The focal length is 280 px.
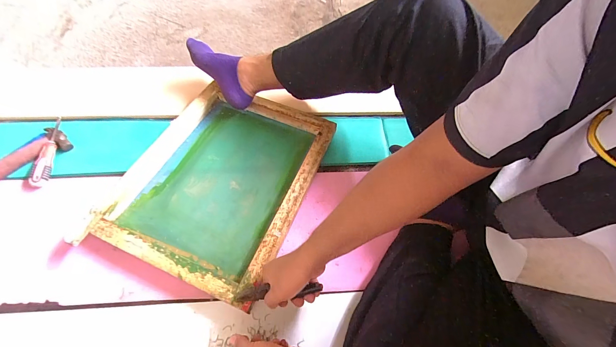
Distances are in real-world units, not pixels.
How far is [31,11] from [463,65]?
1.307 meters

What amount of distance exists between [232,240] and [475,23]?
0.582 metres

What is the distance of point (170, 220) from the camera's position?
57.7 centimetres

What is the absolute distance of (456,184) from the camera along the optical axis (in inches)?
13.44

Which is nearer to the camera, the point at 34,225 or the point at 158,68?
the point at 34,225

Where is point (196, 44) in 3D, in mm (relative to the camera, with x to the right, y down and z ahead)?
(-286, -329, 708)

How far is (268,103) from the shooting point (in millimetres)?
719

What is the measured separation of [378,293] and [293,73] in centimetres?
49.4

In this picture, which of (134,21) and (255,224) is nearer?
(255,224)

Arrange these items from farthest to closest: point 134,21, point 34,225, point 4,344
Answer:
point 134,21
point 34,225
point 4,344

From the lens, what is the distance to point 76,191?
0.596 m

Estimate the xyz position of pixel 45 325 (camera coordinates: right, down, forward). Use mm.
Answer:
(-450, 259, 473)

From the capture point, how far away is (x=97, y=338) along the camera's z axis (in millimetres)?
474

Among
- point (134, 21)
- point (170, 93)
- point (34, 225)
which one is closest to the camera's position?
point (34, 225)

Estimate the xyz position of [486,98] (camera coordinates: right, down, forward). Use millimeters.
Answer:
(175, -73, 270)

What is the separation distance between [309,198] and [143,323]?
386 millimetres

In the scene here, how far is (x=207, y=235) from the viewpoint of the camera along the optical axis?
567 mm

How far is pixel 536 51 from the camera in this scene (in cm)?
22.0

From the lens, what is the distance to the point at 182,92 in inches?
30.63

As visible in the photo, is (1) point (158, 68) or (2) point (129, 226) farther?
(1) point (158, 68)

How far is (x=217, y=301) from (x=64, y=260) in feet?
0.990

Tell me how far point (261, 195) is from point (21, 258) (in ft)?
1.496

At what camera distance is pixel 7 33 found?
837 mm
